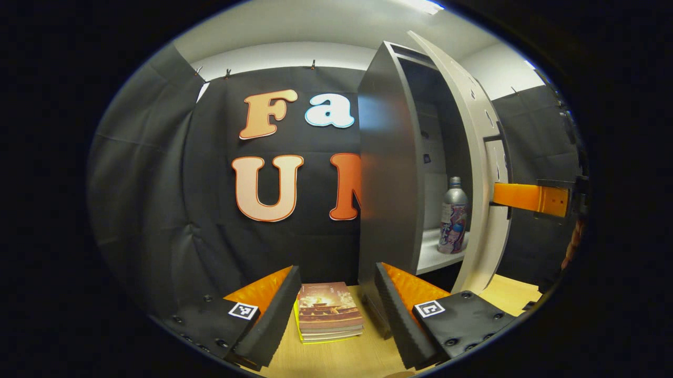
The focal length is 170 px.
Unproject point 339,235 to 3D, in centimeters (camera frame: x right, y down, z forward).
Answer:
(1.7, 19.5, 63.9)

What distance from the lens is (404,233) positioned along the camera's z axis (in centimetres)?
27.1

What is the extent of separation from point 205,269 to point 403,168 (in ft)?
2.97

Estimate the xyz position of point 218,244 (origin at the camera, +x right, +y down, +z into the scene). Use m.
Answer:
(-0.549, 0.279, 0.618)

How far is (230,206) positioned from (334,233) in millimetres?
469

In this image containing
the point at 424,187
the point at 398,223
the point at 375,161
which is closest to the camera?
the point at 424,187

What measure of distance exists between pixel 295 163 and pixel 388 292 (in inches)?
24.25

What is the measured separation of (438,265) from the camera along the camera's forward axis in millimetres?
256

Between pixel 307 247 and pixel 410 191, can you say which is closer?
pixel 410 191

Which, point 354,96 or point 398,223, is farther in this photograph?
point 354,96

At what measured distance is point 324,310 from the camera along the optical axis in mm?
358

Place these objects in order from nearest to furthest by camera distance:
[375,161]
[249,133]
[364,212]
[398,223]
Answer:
[398,223]
[375,161]
[364,212]
[249,133]

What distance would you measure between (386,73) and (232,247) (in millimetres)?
921

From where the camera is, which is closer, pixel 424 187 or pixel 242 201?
pixel 424 187

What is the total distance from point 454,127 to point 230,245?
1120mm

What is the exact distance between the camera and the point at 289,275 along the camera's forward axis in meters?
0.12

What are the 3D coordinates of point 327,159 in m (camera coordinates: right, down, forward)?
(-0.033, -0.145, 0.651)

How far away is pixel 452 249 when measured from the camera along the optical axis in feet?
0.95

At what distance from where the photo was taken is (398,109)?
10.73 inches

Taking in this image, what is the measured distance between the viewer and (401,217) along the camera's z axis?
287 millimetres

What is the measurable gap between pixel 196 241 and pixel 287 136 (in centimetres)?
68.5

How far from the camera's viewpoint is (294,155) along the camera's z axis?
64.3cm

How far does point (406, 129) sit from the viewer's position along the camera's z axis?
25.7cm
